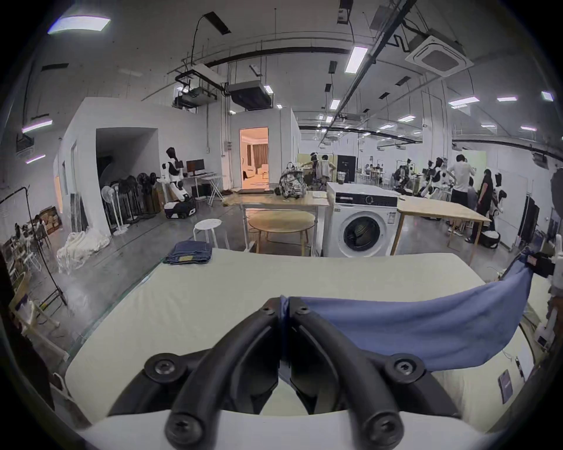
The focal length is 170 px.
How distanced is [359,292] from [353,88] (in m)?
6.11

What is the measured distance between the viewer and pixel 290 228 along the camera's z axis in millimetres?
1660

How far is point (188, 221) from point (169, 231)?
545 millimetres

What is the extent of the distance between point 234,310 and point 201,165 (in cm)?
559.6

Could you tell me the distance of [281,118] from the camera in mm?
5346

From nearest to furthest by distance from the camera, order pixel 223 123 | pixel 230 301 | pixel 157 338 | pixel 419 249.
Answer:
1. pixel 157 338
2. pixel 230 301
3. pixel 419 249
4. pixel 223 123

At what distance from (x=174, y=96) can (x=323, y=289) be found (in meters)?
6.69

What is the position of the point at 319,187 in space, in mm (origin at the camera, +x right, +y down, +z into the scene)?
(1350, -1364, 5780)

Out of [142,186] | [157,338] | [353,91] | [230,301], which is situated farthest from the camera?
[353,91]

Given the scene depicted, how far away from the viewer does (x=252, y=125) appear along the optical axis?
5.55 metres

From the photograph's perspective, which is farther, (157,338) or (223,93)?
(223,93)

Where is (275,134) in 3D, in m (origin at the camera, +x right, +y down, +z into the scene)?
(-0.231, -3.368, 5.586)

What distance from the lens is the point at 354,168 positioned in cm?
714.9

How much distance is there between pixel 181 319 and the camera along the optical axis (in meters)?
0.49

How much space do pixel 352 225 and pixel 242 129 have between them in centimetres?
603.0

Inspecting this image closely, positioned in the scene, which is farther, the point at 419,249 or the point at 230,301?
the point at 419,249

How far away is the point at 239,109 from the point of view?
18.016ft

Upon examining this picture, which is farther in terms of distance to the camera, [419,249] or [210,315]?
[419,249]

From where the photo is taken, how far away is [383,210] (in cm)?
126.5

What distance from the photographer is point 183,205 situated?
10.339 feet

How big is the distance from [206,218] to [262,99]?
4.20m

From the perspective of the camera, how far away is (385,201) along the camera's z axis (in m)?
1.24

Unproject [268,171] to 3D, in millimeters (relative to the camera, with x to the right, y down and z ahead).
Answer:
(-507, -2070, 6147)
